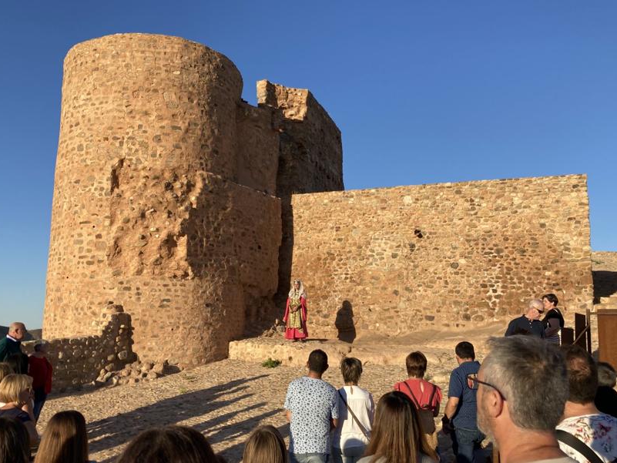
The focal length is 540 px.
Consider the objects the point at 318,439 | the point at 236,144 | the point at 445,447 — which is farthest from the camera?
the point at 236,144

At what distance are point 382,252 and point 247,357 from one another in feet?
15.5

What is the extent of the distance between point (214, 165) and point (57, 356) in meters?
5.57

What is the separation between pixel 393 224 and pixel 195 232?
212 inches

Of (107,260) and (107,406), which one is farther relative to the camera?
(107,260)

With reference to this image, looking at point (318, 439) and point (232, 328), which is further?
point (232, 328)

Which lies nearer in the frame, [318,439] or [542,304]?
[318,439]

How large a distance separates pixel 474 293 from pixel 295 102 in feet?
29.9

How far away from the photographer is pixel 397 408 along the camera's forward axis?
124 inches

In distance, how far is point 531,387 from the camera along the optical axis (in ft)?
6.72

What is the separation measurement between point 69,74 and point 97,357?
6.87m

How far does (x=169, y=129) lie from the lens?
12.5 metres

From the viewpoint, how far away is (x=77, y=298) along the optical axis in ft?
39.2

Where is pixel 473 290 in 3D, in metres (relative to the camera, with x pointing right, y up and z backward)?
(4.17, -1.50, -13.69)

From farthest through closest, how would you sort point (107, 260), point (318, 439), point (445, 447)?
point (107, 260) → point (445, 447) → point (318, 439)

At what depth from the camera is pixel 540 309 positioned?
272 inches

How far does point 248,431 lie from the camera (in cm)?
734

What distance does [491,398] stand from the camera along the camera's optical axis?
210cm

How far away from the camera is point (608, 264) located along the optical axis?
88.0ft

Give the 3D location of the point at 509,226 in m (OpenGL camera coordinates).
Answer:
(5.06, 0.14, -13.60)

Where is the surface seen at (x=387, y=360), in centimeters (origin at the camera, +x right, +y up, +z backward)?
(162, -267, -1115)

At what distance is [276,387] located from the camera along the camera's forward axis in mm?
9817

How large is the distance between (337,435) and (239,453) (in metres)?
2.57
